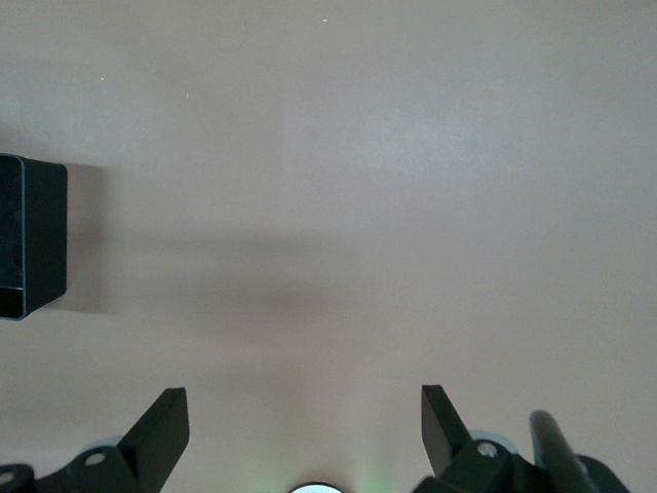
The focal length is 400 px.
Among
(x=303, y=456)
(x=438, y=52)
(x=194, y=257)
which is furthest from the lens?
(x=303, y=456)

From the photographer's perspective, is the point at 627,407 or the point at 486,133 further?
the point at 627,407

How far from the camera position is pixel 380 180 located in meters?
0.628

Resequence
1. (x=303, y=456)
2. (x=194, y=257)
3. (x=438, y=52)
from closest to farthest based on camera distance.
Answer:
(x=438, y=52), (x=194, y=257), (x=303, y=456)

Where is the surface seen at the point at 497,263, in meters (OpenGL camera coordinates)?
(0.269, -0.025, -0.641)

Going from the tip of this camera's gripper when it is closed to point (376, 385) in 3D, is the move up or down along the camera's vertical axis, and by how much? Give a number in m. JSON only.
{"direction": "down", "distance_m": 0.177}

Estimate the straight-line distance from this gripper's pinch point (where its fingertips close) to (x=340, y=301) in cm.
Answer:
49.9

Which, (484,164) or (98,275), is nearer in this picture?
(484,164)

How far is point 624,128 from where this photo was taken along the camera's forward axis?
0.600 m

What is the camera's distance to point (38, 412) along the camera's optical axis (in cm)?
71.5

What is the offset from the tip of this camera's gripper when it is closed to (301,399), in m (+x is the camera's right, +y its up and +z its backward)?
(-0.041, -0.203, -0.527)

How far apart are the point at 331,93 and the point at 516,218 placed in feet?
1.153

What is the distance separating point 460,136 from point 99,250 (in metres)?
0.618

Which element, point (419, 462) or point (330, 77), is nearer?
point (330, 77)

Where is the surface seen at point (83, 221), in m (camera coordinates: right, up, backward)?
(-0.413, 0.045, -0.657)

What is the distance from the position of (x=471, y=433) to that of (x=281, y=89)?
25.92 inches

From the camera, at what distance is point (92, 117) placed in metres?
0.630

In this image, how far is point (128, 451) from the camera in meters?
0.113

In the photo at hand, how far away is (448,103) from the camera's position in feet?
1.986

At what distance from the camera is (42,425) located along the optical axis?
2.357 feet

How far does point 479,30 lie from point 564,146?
0.218m

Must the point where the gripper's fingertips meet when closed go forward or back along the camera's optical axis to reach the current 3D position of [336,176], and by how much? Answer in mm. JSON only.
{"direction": "forward", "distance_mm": 466}

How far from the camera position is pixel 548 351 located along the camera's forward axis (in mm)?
660

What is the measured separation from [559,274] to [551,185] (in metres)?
0.145

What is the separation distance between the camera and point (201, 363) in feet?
2.255

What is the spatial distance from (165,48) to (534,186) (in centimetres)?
61.3

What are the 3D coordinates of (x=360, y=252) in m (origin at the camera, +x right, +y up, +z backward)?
(0.048, -0.007, -0.647)
